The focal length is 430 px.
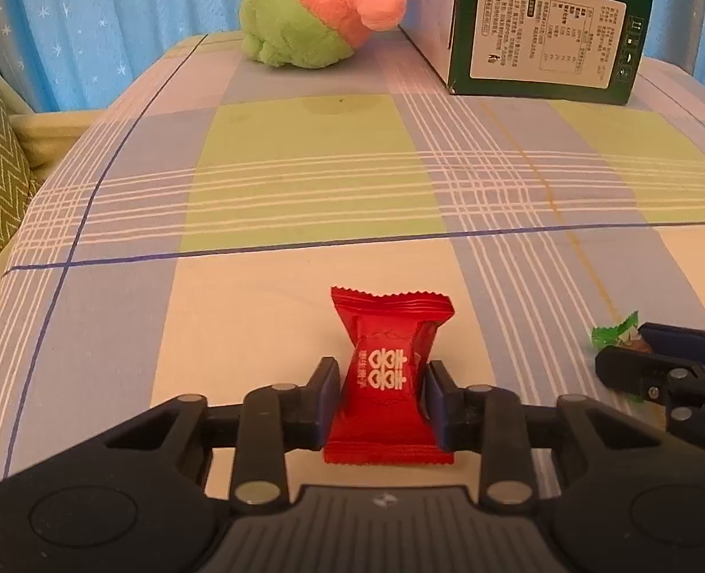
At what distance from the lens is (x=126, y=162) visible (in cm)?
28.5

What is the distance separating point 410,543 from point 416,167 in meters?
0.25

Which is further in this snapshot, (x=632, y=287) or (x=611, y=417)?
(x=632, y=287)

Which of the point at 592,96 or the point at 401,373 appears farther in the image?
the point at 592,96

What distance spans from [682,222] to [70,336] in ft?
1.28

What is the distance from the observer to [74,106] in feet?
2.96

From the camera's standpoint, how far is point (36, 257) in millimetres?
225

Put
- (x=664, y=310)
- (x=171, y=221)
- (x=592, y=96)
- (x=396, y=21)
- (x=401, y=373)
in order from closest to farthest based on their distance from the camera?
1. (x=401, y=373)
2. (x=664, y=310)
3. (x=171, y=221)
4. (x=396, y=21)
5. (x=592, y=96)

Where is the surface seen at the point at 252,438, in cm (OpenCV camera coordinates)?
(-2.0, 3.0, 8.0)

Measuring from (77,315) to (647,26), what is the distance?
0.52m

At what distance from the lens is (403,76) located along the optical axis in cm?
36.8

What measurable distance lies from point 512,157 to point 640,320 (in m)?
0.15

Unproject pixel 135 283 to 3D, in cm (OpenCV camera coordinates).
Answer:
(-11.6, -0.1, 21.1)

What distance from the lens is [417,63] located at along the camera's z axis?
39.5 cm

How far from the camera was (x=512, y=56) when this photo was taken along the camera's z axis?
31.9 centimetres

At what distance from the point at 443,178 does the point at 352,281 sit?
0.10m

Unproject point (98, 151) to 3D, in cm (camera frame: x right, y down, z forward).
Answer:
(-21.1, -10.7, 29.9)

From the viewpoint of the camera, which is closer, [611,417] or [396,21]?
[611,417]

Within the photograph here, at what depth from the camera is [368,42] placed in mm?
436

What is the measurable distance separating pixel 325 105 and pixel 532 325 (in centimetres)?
24.3

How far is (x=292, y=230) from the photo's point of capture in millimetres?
235

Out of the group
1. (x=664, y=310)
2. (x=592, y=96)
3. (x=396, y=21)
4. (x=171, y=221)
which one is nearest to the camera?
(x=664, y=310)

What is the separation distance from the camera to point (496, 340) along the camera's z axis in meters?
0.19
